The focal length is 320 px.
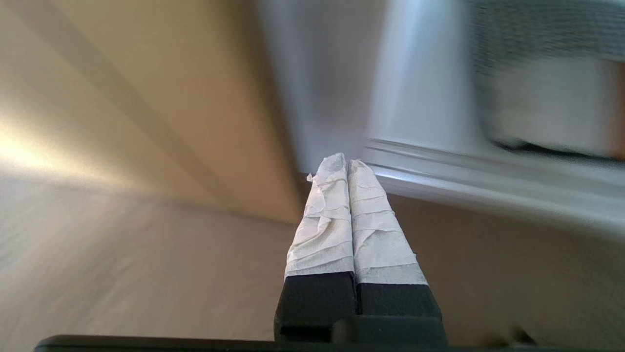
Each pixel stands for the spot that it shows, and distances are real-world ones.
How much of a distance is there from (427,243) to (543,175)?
0.293m

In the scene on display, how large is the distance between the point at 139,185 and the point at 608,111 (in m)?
0.959

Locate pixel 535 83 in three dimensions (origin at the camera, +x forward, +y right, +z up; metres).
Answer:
(0.622, 0.436, 0.188)

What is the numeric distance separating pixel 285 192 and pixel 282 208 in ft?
0.354

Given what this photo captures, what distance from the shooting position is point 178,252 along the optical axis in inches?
29.02

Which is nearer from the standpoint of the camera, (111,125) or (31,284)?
(111,125)

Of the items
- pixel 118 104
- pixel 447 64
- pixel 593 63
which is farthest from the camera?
pixel 447 64

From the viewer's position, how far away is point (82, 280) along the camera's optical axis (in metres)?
0.723

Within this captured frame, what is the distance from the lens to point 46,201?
0.806 meters

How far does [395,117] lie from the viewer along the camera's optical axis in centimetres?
76.5

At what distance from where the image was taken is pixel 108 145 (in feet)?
1.648

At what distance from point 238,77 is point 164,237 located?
60.2cm

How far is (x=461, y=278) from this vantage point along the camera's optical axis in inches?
27.15

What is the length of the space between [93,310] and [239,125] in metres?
0.640

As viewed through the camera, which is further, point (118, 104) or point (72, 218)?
point (72, 218)

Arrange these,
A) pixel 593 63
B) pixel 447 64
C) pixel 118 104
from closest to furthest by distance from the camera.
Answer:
pixel 118 104
pixel 593 63
pixel 447 64

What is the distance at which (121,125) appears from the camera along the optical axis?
417 millimetres

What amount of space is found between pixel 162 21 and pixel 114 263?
68.8cm

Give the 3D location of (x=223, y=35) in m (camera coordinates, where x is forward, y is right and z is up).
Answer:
(0.233, -0.066, 0.106)

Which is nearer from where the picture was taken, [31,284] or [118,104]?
[118,104]

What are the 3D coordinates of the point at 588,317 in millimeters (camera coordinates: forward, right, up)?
(646, 560, -281)

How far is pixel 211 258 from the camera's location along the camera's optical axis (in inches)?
28.68

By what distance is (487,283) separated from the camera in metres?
0.683
